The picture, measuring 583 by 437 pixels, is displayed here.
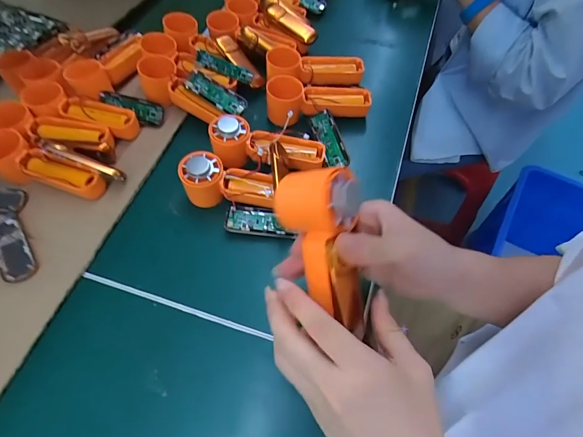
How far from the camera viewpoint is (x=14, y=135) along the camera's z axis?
0.381m

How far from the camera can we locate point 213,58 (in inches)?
17.71

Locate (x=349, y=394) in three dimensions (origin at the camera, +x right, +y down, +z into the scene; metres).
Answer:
(0.033, 0.099, 0.195)

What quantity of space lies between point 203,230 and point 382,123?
0.423 metres

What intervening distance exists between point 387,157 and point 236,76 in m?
0.357

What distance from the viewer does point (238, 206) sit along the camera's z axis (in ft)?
1.233

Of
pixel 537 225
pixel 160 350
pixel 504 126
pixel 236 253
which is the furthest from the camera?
pixel 537 225

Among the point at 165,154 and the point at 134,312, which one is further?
the point at 165,154

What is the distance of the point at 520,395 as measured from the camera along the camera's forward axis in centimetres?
25.1

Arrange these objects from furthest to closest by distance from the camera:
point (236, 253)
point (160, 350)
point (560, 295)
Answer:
1. point (236, 253)
2. point (160, 350)
3. point (560, 295)

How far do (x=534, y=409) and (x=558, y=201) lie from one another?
2.814 ft

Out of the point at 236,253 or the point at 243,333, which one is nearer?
the point at 243,333

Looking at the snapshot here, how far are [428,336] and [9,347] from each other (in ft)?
1.462

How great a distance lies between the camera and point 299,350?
212 millimetres

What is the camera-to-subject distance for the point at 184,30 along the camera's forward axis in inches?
18.62

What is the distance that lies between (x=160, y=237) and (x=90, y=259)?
0.069 metres

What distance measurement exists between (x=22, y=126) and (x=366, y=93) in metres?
0.394

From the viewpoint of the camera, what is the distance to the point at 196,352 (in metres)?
0.316

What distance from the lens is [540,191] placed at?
0.890 m

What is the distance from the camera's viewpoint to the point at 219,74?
45.9 cm

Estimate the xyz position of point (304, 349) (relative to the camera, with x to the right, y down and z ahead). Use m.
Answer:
(0.008, 0.079, 0.211)

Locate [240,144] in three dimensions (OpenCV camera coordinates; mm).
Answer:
(-55, -81, 381)
